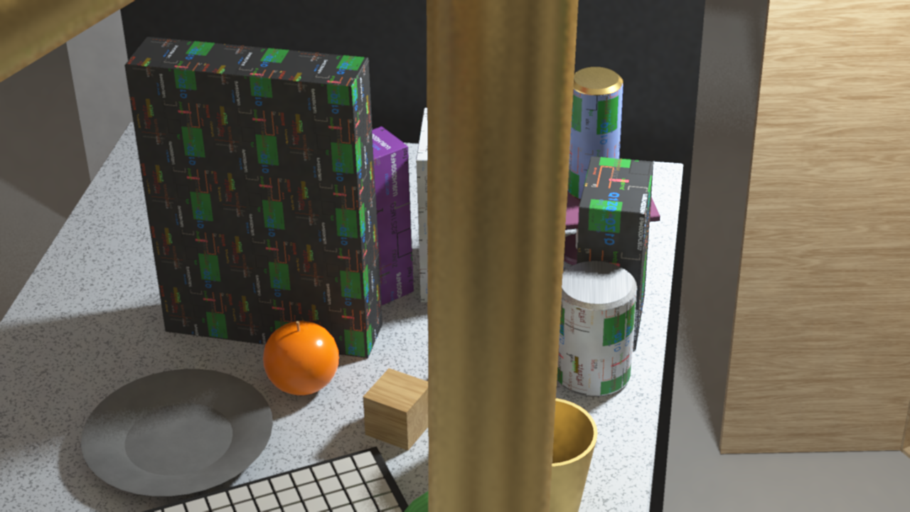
What depth would a depth sensor at the camera report for the block at column 397, row 409? Use meters. Leave out the unit. Answer: 1.43
distance camera the can at column 596, row 328
Use meters. Leave out the unit. Answer: 1.46
How much distance separates the camera from the plate at column 176, row 432? Use meters. Leave out the unit. Answer: 1.47
